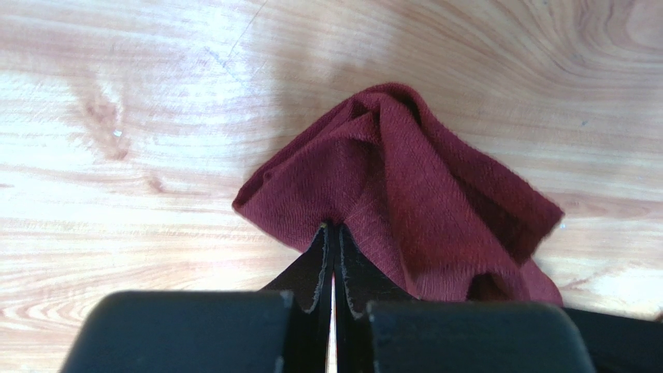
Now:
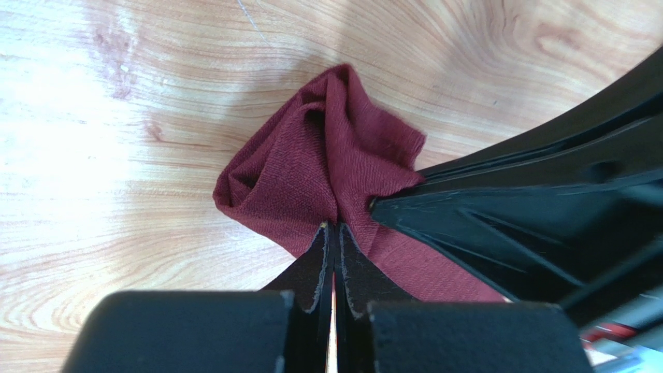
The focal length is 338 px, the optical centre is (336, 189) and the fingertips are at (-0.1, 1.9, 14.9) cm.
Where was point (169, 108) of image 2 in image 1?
[164, 164]
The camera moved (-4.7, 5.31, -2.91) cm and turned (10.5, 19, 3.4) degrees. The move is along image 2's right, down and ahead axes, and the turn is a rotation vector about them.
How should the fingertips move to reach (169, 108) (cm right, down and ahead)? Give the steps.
Same point in image 1: (164, 164)
Lens distortion: small
Corrected for the turn = (164, 164) rotated by (-10.5, -19, -3.4) degrees = (-15, 246)
Shift in x = -15 − 169 = -184 px
Pixels from centre = -15 − 336 = -351 px
Depth = (focal length × move right − pixels from centre × move ahead) ÷ shift = (338 × (-4.7) − (-351) × (-2.91)) ÷ (-184) = (-1588.6 − 1021.41) ÷ (-184) = -2610.01 ÷ (-184) = 14.2 cm
Right of the camera = (x − centre x) × depth ÷ focal length = (169 − 336) × 14.2 ÷ 338 = -7.0 cm
Down from the camera = (y − centre y) × depth ÷ focal length = (108 − 189) × 14.2 ÷ 338 = -3.4 cm
Offset = (right, down, depth) − fingertips = (-7.0, -3.4, 14.2) − (-0.1, 1.9, 14.9) = (-6.9, -5.3, -0.7) cm
Would the fingertips close on that exact spot? no
